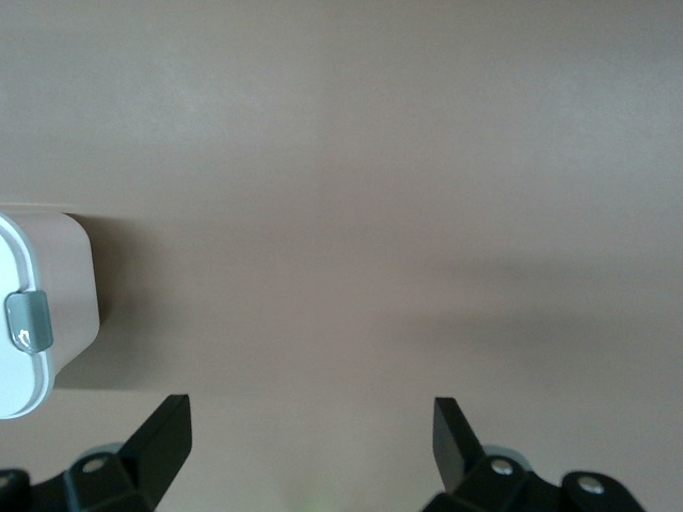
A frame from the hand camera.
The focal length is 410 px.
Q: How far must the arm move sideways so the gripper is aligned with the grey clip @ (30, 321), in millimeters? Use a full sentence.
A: Seen from the wrist camera, the grey clip @ (30, 321) is offset from the fingertips by 307 mm to the left.
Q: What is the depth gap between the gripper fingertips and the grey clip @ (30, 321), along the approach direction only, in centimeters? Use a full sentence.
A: The grey clip @ (30, 321) lies ahead of the gripper tips, along the gripper axis, by 25.4 cm.
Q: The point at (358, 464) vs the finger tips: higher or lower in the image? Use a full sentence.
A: The point at (358, 464) is lower in the image.
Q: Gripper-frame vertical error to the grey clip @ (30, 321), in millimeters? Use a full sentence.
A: The TCP, moving up or down in the gripper frame to center on the grey clip @ (30, 321), needs to go 35 mm down.
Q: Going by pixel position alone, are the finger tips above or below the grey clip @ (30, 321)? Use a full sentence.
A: In the image, the finger tips are below the grey clip @ (30, 321).
